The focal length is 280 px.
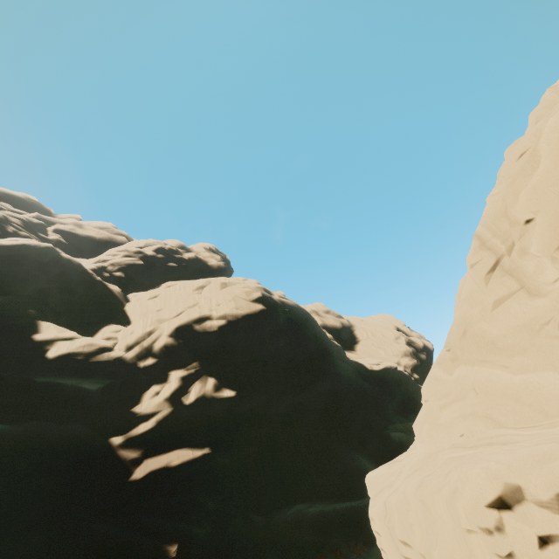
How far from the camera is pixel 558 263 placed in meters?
12.5

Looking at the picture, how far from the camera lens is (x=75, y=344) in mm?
32406

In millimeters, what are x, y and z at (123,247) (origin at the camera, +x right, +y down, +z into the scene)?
(-31464, -6434, 56406)

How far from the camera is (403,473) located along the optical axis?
47.1 ft

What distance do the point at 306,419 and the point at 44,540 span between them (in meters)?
28.2

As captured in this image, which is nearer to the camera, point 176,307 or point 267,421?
point 267,421

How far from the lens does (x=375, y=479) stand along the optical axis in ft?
64.3

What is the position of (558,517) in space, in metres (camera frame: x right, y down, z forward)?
(7.46, 6.36, 7.47)

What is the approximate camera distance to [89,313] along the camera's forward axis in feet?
138

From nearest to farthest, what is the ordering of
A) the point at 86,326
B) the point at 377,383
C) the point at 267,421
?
1. the point at 267,421
2. the point at 86,326
3. the point at 377,383

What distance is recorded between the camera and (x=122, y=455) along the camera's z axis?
25891 mm

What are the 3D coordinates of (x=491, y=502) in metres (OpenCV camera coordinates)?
(6.33, 6.67, 8.35)

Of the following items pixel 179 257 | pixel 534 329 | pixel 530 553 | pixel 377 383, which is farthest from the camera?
pixel 179 257

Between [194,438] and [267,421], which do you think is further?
[267,421]

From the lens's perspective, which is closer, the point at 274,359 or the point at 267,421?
the point at 267,421

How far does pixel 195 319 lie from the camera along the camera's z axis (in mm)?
37125

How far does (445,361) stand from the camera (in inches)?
594

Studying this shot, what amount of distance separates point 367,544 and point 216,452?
1969cm

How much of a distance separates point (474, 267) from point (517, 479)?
10631 millimetres

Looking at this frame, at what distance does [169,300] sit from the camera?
147ft

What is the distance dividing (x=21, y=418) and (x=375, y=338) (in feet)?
237

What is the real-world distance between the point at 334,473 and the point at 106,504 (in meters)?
23.7

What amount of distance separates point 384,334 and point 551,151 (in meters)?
69.5
